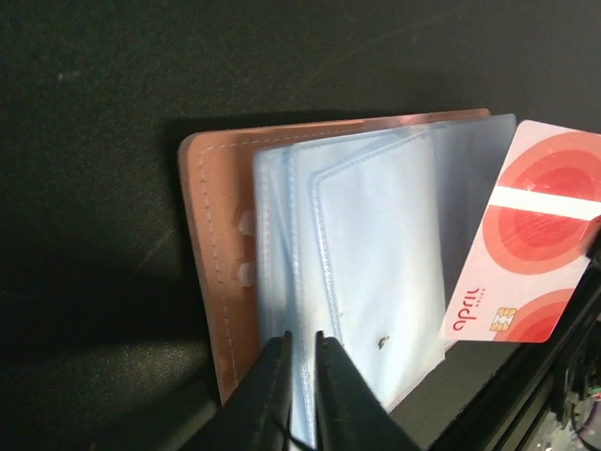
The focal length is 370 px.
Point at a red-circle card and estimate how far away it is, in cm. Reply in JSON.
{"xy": [527, 262], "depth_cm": 13.8}
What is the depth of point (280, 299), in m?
0.092
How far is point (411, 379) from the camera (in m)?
0.139
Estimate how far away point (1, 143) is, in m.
0.061
